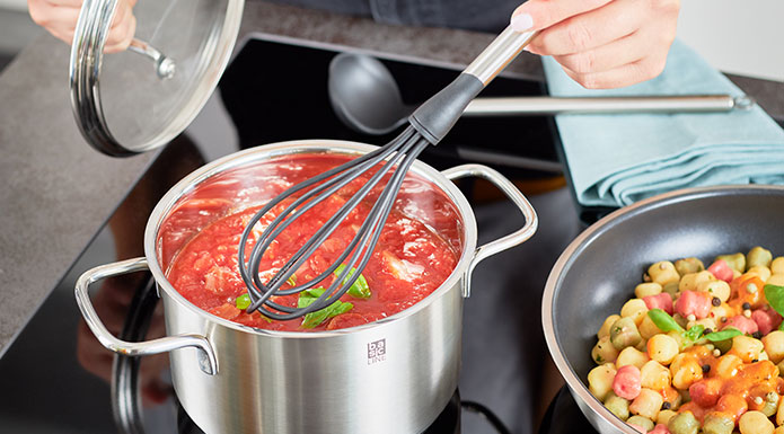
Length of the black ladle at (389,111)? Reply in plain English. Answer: 32.4 cm end to end.
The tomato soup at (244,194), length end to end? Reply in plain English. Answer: 18.4 cm or so.
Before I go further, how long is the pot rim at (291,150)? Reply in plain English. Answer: I'd guess 19.8 cm.
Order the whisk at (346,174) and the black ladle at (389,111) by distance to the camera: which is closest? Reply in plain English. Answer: The nearer one is the whisk.
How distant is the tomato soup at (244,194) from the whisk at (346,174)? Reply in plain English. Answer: I get 13.5 cm.
